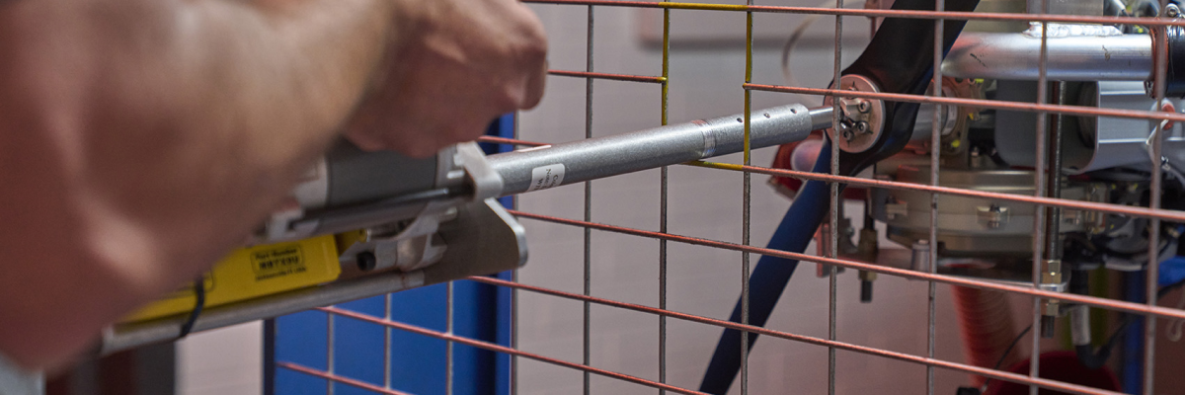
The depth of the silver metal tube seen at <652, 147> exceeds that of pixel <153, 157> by 41.9 cm.
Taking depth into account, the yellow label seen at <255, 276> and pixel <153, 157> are 31.1 cm apart.
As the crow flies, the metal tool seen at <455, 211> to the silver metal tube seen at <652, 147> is 15.7 cm.
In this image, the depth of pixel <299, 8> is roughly 61.8 cm.
